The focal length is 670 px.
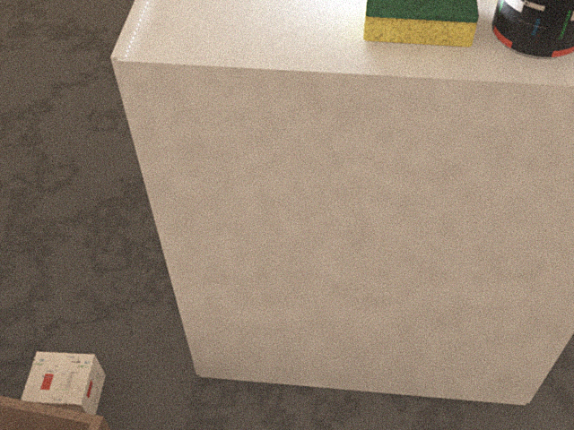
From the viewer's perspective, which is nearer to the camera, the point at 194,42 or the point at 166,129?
the point at 194,42

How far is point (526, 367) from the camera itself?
86.8cm

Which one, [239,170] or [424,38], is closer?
[424,38]

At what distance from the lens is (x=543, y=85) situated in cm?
51.9

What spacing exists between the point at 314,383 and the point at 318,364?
0.063 m

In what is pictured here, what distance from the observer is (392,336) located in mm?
841

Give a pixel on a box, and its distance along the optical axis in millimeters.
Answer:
(65,382), 915 millimeters

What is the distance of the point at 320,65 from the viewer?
0.537 meters

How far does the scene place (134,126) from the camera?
1.971 feet

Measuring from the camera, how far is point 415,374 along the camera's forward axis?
0.915 meters

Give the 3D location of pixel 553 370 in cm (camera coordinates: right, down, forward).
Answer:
(39.2, 22.9, 98.6)

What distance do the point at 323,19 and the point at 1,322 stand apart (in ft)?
2.471

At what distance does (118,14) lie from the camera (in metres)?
1.568

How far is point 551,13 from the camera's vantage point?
1.644ft

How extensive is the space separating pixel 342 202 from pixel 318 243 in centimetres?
7.2

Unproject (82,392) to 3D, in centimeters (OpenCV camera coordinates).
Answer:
(-27.3, 23.9, 90.5)

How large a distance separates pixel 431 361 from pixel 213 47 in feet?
1.731
